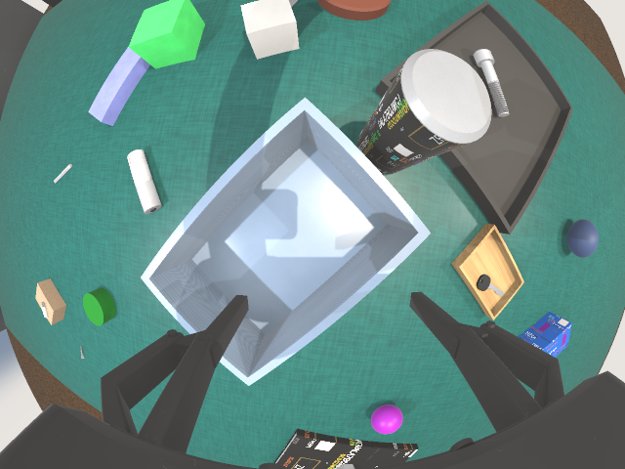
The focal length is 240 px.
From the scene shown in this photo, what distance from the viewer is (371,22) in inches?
7.95

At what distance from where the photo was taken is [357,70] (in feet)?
0.691

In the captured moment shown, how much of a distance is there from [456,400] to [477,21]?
549 mm

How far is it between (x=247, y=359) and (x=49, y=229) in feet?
1.326

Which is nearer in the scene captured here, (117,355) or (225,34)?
(225,34)

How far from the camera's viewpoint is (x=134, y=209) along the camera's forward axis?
23.0 centimetres

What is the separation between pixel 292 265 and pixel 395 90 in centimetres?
17.5

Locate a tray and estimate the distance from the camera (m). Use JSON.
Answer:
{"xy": [491, 266], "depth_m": 0.229}

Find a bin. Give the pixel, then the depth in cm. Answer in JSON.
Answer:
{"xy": [285, 241], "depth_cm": 22.8}

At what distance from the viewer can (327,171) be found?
8.68 inches

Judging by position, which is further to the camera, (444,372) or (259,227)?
(444,372)

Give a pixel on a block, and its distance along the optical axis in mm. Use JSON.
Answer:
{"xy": [270, 26], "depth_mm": 162}

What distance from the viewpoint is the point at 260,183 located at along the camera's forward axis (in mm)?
215

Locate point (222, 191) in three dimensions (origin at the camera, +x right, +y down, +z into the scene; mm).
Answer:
(-60, -29, 152)

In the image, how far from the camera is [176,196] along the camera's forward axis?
0.228 m

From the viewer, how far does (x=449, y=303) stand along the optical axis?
23.7 cm

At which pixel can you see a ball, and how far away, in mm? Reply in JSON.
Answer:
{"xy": [387, 419], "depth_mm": 221}

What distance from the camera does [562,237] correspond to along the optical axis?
0.743ft

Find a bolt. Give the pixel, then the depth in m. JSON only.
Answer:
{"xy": [491, 80], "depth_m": 0.188}

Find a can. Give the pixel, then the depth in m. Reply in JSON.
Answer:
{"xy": [426, 112], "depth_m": 0.090}

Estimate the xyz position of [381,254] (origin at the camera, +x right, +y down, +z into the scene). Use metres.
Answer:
(0.051, 0.015, 0.175)

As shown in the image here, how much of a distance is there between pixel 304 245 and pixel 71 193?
1.151 feet

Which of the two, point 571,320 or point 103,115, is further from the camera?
point 571,320
